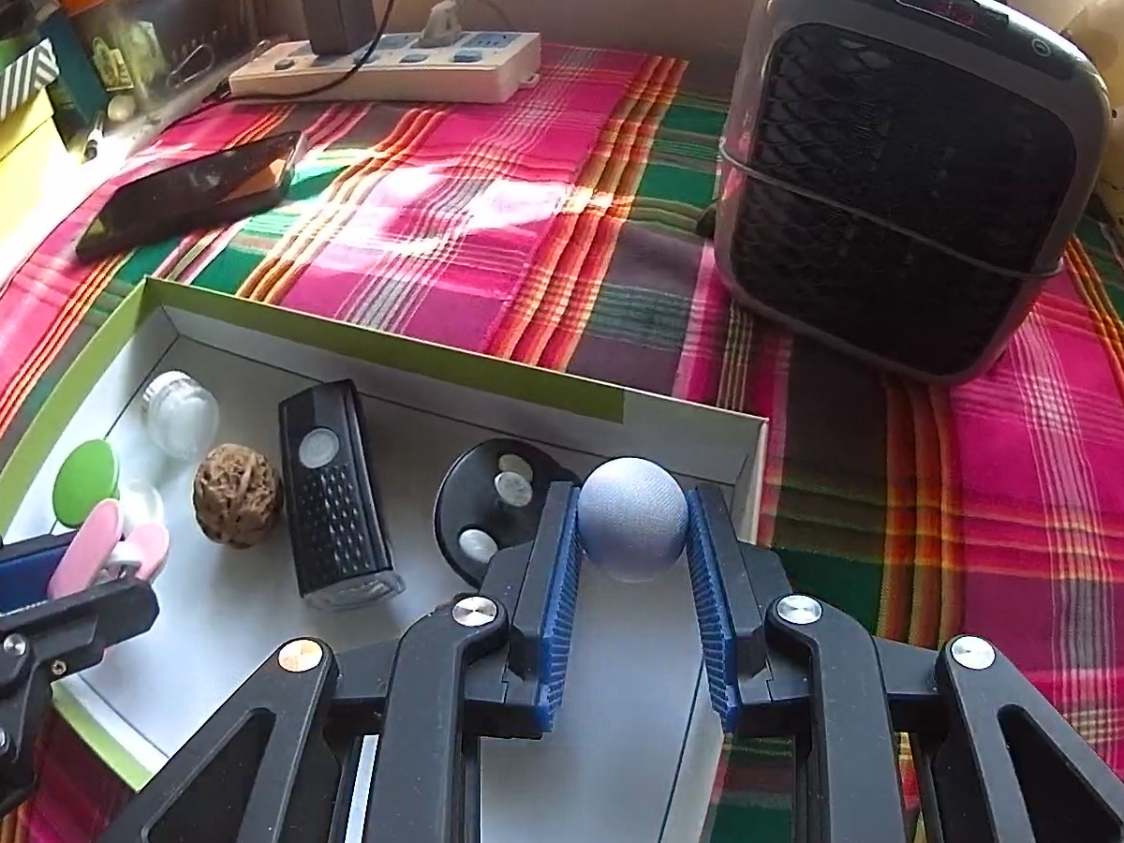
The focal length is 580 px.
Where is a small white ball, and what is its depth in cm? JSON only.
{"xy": [634, 511], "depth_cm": 10.9}
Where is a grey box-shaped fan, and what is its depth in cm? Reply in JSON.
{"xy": [915, 140], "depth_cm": 13.8}
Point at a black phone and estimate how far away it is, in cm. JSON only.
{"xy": [239, 182], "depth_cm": 25.9}
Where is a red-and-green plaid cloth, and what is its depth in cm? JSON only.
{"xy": [1045, 507], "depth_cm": 16.6}
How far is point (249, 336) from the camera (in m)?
0.178
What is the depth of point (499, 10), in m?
0.391
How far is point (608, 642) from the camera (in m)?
0.138
